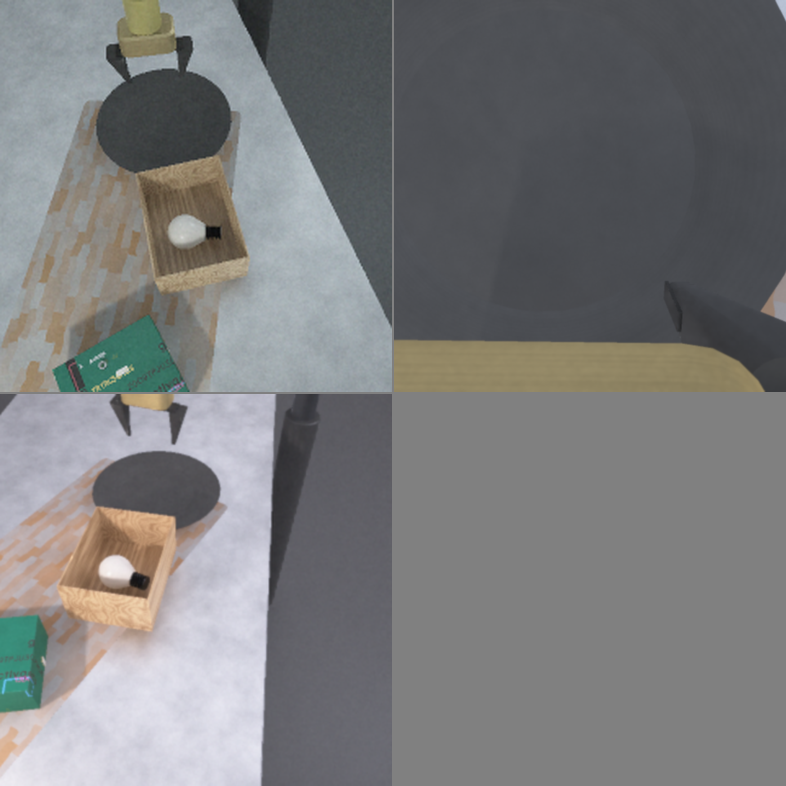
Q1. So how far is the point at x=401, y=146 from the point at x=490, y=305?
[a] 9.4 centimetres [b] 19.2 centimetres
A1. [a]

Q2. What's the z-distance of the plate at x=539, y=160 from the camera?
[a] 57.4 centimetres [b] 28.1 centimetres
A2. [b]

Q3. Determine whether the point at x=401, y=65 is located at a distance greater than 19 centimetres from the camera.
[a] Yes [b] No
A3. [a]

